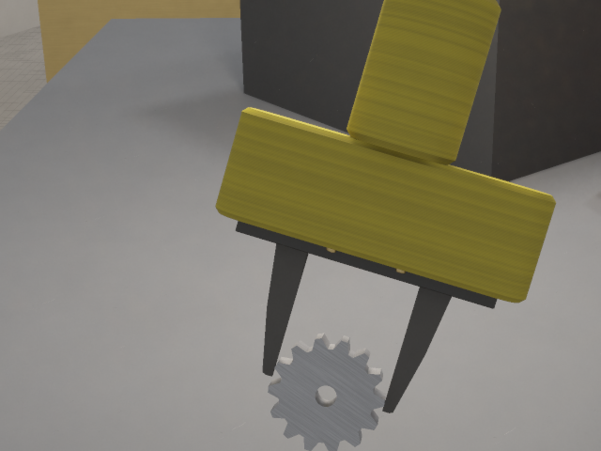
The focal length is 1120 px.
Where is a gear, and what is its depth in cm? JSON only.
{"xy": [318, 411], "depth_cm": 54.6}
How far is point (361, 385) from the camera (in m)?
0.542
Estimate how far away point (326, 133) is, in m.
0.523
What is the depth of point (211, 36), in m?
1.590
